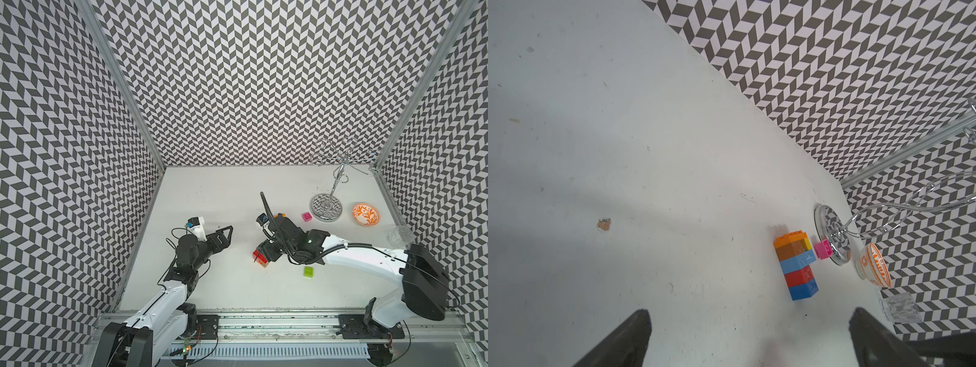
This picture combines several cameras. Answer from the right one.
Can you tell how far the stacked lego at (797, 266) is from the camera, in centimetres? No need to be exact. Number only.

30

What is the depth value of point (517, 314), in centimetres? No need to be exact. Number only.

12

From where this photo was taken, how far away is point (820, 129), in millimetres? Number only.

643

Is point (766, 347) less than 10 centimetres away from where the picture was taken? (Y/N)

N.

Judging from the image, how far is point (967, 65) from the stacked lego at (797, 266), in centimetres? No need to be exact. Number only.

69

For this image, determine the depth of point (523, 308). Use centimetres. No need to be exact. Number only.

12

